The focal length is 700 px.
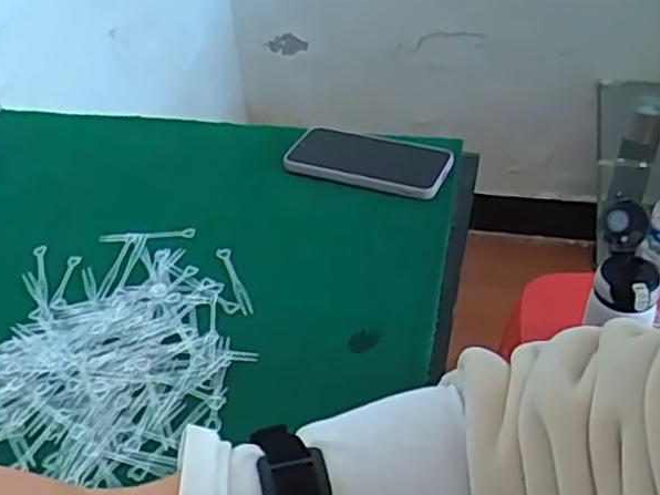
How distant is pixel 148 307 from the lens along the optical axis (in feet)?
1.802

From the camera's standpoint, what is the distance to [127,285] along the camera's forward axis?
57.4 cm

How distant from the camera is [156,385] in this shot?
1.598 ft

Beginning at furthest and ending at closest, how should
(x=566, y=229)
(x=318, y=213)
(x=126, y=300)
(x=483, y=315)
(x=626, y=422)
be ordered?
(x=566, y=229), (x=483, y=315), (x=318, y=213), (x=126, y=300), (x=626, y=422)

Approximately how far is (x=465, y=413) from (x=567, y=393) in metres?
0.069

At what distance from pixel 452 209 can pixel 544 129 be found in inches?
38.46

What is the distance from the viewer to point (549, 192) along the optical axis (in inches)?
65.24

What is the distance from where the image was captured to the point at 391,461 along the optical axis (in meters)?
0.377

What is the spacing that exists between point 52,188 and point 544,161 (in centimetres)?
118.9

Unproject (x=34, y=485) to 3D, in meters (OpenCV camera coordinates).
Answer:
(-0.138, 0.112, 0.328)

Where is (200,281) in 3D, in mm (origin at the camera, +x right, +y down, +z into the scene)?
(-106, 28, 572)

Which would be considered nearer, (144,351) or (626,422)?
(626,422)

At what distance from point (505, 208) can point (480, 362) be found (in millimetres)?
1355

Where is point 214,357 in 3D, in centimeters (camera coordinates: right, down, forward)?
(-8.3, 7.9, 50.3)

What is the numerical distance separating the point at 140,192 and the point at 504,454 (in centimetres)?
46.6

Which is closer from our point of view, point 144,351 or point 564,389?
point 564,389

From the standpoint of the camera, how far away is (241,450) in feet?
1.237

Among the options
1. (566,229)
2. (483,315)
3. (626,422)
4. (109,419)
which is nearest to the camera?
(626,422)

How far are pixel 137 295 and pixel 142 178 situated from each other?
0.564ft

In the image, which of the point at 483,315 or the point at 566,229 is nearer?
the point at 483,315

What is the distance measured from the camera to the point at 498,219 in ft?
5.669

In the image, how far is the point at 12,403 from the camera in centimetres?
48.5

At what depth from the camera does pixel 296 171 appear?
68.3cm
